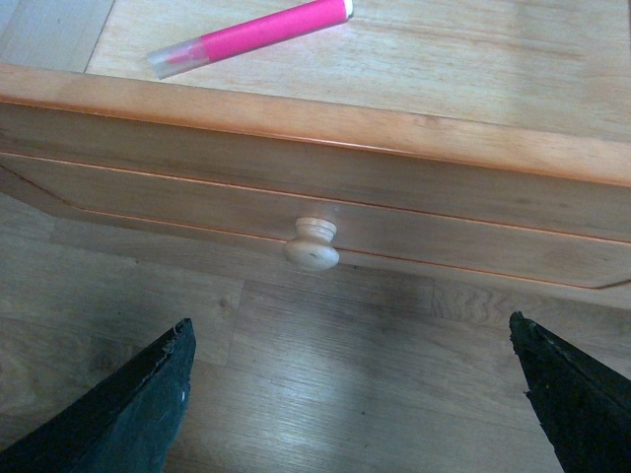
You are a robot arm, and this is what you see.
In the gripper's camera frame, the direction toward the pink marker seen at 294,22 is up.
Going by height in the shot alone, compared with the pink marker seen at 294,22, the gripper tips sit lower.
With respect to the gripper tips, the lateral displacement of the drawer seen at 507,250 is 73mm right.
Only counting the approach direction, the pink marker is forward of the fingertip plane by 203mm.
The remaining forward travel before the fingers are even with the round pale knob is 64mm.
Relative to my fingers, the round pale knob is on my left.
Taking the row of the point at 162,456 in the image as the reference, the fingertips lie above it.
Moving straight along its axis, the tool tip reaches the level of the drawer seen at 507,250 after 66mm.
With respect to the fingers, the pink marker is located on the left.
